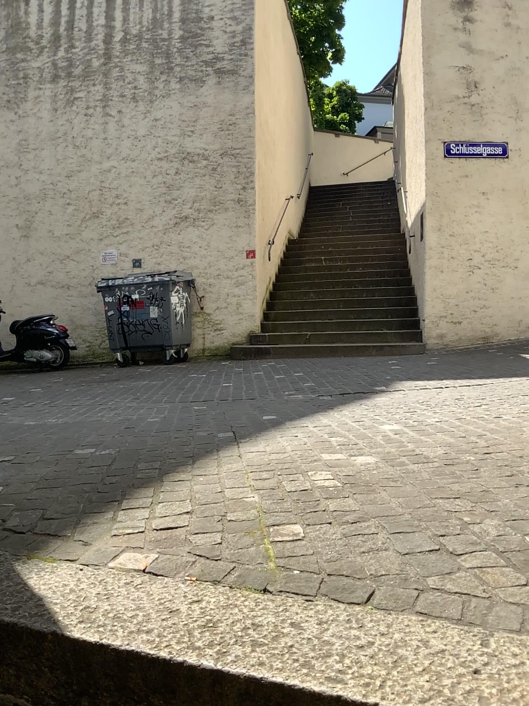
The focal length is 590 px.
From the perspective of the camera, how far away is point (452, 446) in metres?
2.47

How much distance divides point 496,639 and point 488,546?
16.7 inches

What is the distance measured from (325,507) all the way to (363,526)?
19 centimetres

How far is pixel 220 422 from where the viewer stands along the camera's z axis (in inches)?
129

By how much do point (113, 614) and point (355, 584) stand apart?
20.8 inches

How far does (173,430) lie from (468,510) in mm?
1747

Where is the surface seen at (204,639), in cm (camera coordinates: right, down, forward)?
(-12, 55, 112)

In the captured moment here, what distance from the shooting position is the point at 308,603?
1246 millimetres

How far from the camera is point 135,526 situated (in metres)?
1.73

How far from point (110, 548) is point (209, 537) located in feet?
0.87

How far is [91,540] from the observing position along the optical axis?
164 cm

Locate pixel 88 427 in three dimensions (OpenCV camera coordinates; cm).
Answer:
(-98, 42, 325)

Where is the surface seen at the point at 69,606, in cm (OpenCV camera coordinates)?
(-43, 55, 128)

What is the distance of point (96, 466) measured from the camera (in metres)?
2.39

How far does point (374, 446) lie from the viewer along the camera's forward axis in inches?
99.6

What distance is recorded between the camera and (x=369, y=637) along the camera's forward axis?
111cm

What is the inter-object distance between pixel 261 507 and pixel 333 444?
2.73ft

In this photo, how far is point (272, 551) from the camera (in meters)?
1.51
